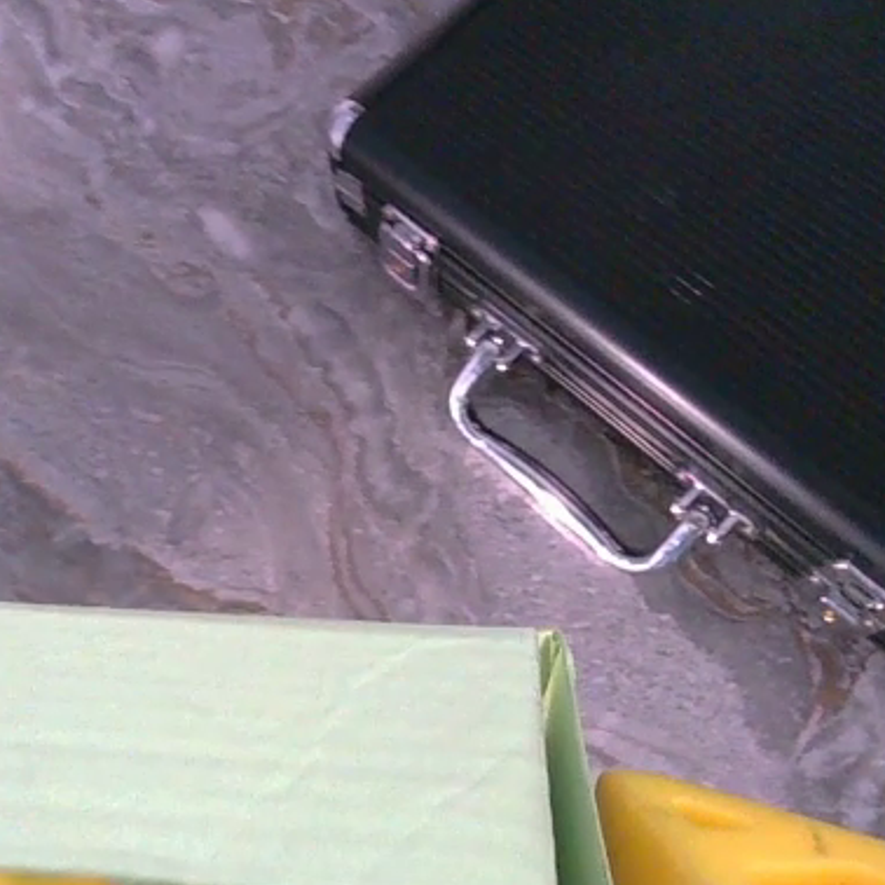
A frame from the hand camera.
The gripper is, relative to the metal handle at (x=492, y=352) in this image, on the left.
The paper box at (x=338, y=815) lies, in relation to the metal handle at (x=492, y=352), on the left side of it in the image.
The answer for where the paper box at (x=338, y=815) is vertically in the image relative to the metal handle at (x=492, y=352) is down.
